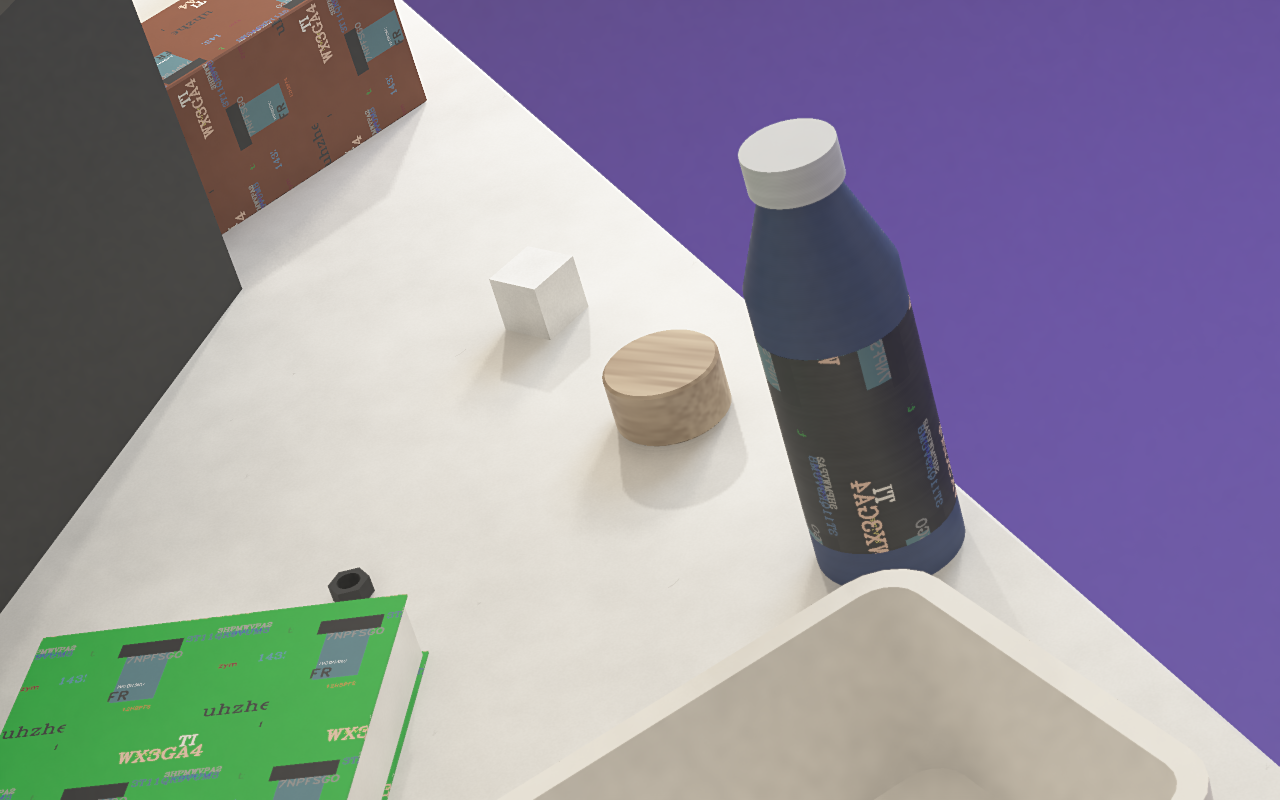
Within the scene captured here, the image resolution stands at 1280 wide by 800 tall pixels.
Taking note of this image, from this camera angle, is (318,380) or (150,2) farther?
(150,2)

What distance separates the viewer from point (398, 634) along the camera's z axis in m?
1.005

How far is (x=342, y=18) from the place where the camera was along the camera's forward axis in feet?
4.300

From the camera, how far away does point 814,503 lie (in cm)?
98.6

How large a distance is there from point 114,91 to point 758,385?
27.2 cm

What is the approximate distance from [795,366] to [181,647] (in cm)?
22.7

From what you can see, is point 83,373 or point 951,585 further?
point 83,373

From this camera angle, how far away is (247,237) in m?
1.293

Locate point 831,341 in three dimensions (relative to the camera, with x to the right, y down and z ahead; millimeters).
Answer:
(58, -18, 942)

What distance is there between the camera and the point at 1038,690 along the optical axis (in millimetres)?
835

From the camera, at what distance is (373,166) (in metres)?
1.317

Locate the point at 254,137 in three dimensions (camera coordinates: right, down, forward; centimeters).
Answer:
(-15.9, -10.9, 129.7)

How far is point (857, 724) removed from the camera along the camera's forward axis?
0.896 meters

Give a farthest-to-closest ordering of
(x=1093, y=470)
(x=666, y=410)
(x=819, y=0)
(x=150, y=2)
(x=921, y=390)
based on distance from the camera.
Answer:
(x=819, y=0) > (x=1093, y=470) > (x=150, y=2) > (x=666, y=410) > (x=921, y=390)

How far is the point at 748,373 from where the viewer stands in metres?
1.116

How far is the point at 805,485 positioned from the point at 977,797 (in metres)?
0.129

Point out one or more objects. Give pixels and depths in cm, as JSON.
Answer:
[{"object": "bottle", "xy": [844, 363], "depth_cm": 94.6}, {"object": "nut", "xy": [351, 585], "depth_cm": 106.7}]

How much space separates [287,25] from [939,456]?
42.8cm
